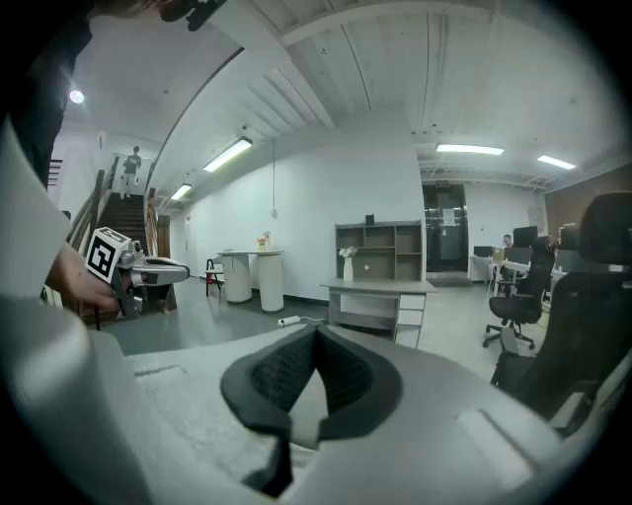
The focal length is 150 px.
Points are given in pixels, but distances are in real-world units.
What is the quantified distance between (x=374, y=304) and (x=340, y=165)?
1.782 metres

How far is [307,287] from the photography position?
205.2 centimetres

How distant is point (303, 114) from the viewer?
174.2 cm

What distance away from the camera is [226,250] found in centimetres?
284.7

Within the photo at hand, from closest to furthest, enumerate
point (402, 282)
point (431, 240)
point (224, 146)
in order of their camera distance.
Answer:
point (402, 282), point (224, 146), point (431, 240)

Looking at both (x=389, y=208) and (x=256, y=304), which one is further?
(x=256, y=304)

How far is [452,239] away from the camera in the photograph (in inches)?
125.71

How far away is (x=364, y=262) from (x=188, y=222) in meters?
5.289

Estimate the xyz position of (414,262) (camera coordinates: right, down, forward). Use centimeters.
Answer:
(104.5, 12.3, 141.7)

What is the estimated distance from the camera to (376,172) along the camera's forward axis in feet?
5.172

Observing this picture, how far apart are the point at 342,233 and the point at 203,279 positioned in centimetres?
385.1

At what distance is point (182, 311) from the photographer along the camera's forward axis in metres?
1.584

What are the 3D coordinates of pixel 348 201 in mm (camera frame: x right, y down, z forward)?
(392, -610, 1752)

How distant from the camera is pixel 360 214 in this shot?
1692mm

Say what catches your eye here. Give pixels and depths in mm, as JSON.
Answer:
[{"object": "desk", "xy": [380, 289], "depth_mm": 1215}]

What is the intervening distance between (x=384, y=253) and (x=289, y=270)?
4.350ft

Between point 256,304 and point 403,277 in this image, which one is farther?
point 256,304

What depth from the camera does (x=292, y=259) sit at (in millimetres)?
2140
